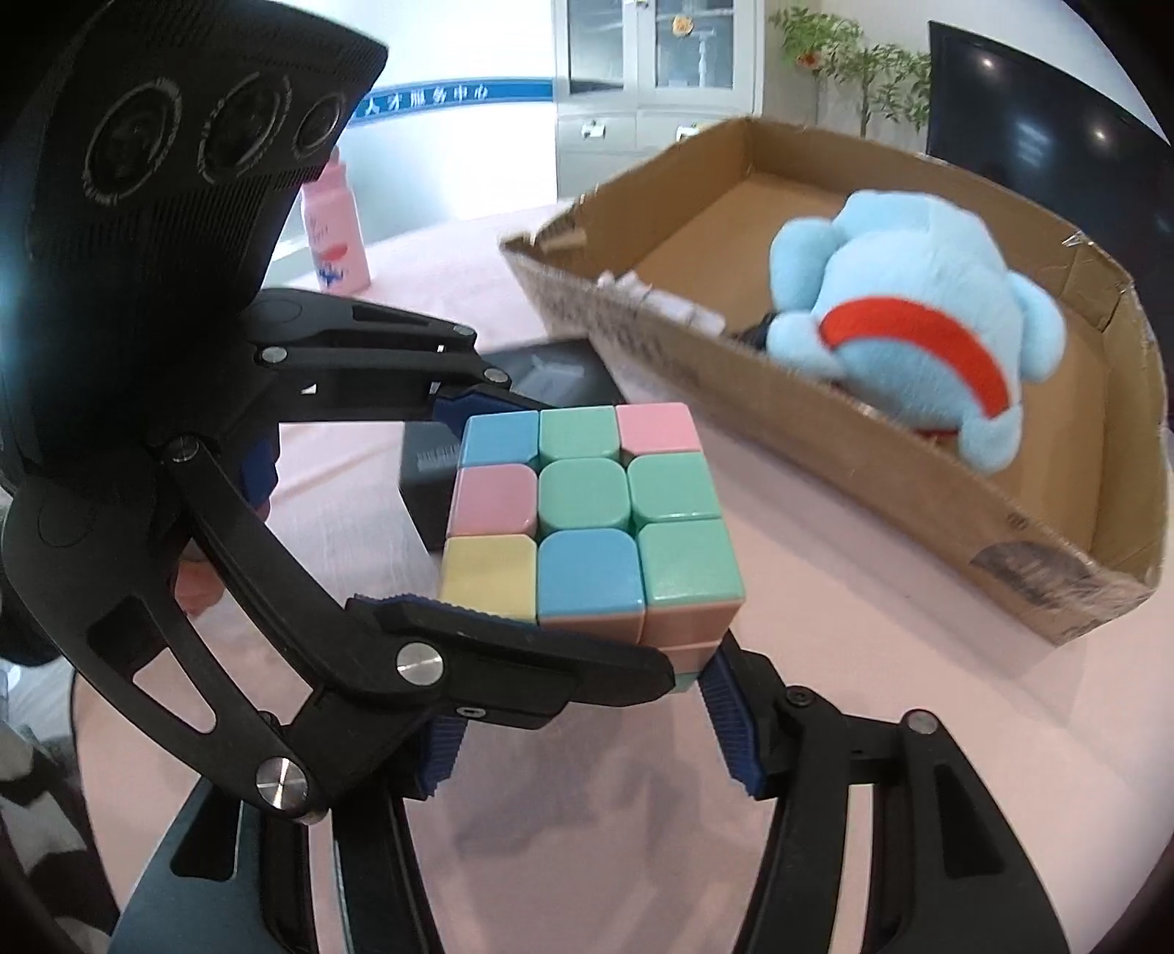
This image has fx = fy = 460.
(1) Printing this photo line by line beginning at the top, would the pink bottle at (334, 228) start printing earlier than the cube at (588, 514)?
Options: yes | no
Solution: yes
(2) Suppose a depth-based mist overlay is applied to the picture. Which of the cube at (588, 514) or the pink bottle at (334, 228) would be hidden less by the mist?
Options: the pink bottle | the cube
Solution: the cube
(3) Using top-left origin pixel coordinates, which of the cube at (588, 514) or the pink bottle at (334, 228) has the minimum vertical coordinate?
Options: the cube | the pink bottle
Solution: the pink bottle
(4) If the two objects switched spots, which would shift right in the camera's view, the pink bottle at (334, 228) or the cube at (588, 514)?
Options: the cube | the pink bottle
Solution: the pink bottle
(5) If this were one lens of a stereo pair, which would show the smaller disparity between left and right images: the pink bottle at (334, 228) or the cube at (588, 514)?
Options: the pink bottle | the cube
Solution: the pink bottle
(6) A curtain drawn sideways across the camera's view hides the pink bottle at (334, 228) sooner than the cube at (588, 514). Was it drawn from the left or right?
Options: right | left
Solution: left
